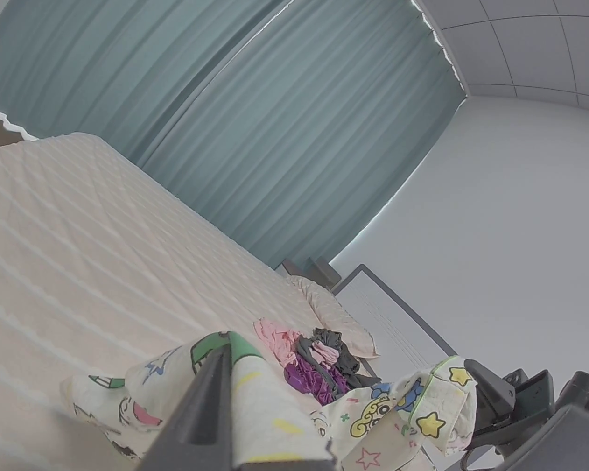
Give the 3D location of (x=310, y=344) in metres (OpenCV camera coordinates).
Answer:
(0.073, 0.414, 0.901)

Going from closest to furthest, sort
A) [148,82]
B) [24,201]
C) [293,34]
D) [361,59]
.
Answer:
[24,201], [148,82], [293,34], [361,59]

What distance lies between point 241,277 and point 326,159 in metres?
1.18

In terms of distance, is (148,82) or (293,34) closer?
(148,82)

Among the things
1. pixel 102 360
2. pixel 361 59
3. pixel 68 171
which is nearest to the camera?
pixel 102 360

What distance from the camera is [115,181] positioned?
0.74 m

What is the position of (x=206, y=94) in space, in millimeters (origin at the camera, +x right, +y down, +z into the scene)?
(-515, -893, 1308)

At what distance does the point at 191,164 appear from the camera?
4.790 ft

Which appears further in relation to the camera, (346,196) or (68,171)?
(346,196)

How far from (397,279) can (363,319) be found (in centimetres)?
36.7

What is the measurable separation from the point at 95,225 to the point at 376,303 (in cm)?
171.0

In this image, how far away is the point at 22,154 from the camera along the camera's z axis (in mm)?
372

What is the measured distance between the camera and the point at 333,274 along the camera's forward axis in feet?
6.89

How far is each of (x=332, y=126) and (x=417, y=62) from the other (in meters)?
1.08

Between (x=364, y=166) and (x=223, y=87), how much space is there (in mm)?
1260

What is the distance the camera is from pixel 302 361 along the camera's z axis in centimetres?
76.7

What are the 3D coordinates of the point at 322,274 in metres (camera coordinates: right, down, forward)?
(0.243, 0.335, 2.113)

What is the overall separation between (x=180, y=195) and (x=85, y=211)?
108.1cm

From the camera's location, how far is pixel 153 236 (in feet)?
2.25

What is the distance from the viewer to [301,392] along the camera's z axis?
679 mm

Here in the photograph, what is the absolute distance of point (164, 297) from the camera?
1.724 feet

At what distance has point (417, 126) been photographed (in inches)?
79.41
